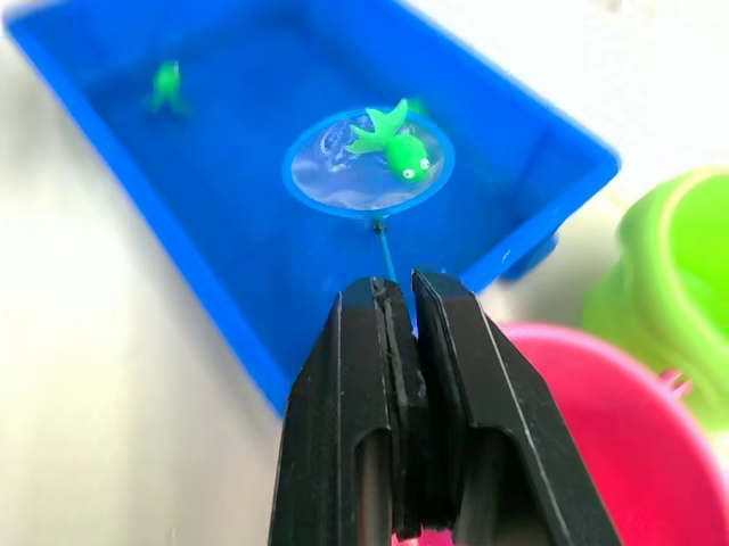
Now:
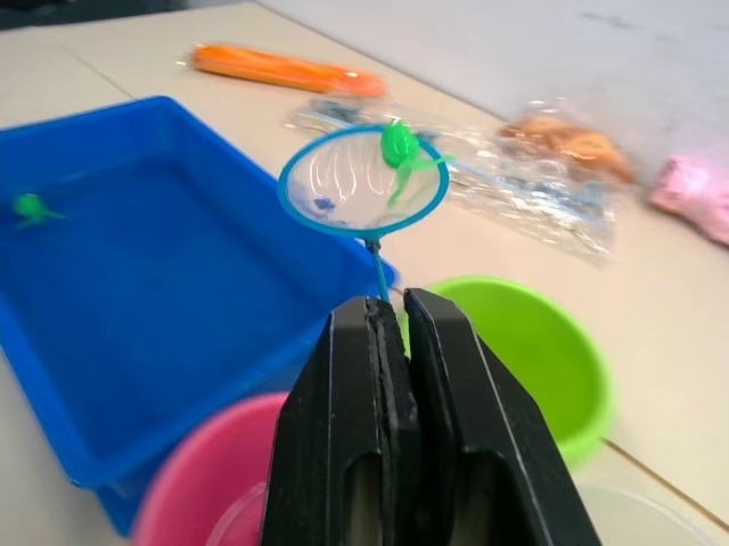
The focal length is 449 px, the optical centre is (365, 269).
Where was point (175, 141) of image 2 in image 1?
out of view
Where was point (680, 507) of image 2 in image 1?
out of view
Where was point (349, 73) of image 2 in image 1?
out of view
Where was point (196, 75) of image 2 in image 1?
out of view
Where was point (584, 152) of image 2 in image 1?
out of view
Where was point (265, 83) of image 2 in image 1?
out of view
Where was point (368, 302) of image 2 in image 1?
on the gripper
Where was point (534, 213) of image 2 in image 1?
out of view
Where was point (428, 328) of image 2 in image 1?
on the gripper
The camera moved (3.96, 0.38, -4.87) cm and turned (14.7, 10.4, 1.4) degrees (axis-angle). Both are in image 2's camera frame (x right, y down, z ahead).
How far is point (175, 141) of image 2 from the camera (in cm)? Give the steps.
Match in image 1: out of view, so can't triangulate
Depth ≈ 40.7 cm
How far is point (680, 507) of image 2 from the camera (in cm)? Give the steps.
Match in image 1: out of view, so can't triangulate
Depth ≈ 27.0 cm
